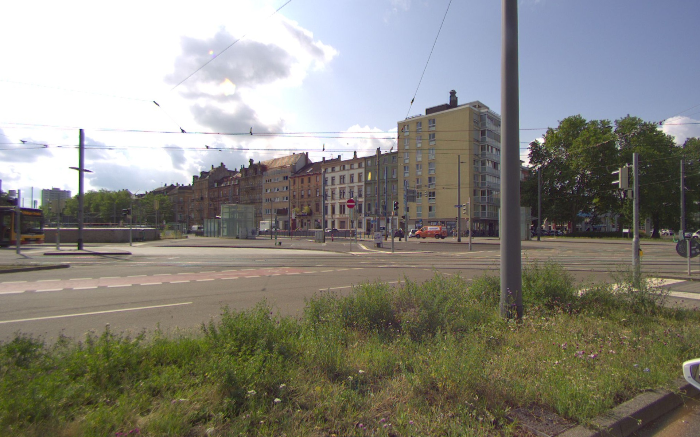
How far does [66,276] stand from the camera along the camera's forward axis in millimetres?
10169

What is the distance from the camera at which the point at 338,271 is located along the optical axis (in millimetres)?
12005

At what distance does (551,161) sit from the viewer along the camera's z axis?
2435 inches

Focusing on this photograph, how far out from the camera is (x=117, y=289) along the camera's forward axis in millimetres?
8493

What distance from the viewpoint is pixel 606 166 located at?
54578mm

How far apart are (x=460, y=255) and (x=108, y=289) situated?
1501 centimetres

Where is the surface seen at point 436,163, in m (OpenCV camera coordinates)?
(15.97, -10.54, 68.30)

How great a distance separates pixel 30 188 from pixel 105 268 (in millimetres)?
13662

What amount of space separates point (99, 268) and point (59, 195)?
620 inches

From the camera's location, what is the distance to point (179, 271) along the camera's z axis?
38.4 ft

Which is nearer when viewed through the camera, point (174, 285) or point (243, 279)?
point (174, 285)

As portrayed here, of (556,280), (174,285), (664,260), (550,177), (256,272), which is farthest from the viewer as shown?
(550,177)

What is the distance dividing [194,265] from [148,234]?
31.8 metres

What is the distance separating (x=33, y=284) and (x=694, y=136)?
291 feet

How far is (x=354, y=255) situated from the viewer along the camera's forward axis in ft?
60.8

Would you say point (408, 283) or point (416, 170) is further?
point (416, 170)

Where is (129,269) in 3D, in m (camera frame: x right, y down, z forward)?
(-7.46, 1.56, 11.98)

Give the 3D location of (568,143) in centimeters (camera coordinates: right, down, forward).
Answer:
(3371, -1167, 5598)

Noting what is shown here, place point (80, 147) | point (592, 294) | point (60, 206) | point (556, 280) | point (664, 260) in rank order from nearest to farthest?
1. point (592, 294)
2. point (556, 280)
3. point (664, 260)
4. point (80, 147)
5. point (60, 206)

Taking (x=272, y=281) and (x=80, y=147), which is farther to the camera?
(x=80, y=147)

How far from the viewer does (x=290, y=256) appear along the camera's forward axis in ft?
57.1

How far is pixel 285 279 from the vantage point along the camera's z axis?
33.8 feet

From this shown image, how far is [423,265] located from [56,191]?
24159 millimetres
